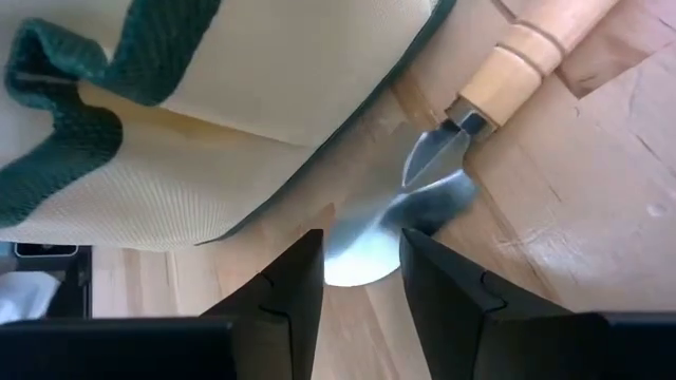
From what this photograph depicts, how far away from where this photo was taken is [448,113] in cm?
9.8

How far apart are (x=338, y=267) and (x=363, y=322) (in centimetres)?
2.0

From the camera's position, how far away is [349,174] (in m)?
0.13

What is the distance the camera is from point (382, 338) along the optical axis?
11.0 cm

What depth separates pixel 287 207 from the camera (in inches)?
5.72

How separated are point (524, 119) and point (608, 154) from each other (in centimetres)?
2.1

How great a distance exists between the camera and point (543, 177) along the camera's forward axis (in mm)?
88

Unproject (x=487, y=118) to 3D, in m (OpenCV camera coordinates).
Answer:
(0.040, -0.018, 0.091)

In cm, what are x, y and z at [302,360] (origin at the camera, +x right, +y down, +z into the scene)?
(-0.7, 3.5, 7.0)

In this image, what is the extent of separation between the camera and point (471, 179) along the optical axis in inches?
3.85

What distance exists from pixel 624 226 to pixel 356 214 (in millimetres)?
73

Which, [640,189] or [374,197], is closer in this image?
[640,189]

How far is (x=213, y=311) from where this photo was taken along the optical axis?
62 millimetres

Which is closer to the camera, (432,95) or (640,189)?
(640,189)

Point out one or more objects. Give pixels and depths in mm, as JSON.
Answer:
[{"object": "metal blade", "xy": [407, 206], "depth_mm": 108}, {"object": "wooden handle", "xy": [539, 48], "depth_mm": 86}]

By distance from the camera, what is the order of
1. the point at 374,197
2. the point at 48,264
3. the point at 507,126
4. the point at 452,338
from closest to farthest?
the point at 452,338 < the point at 507,126 < the point at 374,197 < the point at 48,264

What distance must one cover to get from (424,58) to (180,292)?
0.18 meters

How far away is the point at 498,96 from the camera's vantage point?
0.293 ft
